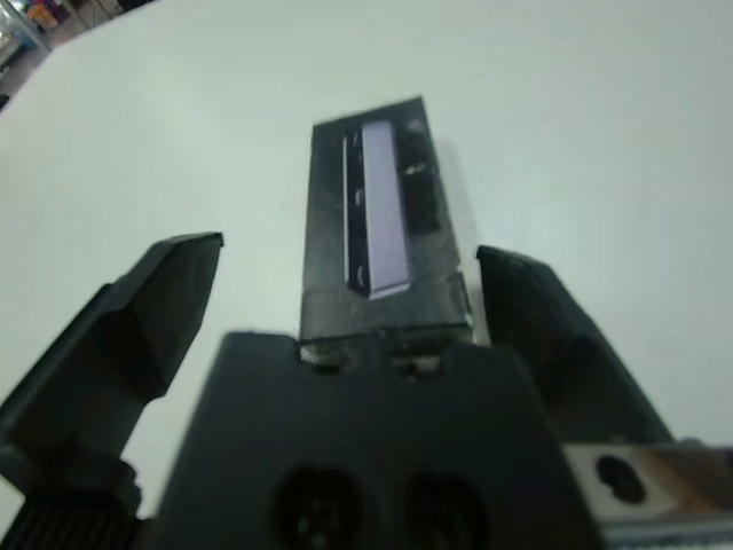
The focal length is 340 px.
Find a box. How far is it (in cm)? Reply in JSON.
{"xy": [383, 275], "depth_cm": 11.3}
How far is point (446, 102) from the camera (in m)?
0.191
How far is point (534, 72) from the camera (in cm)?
18.3
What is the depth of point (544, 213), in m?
0.136
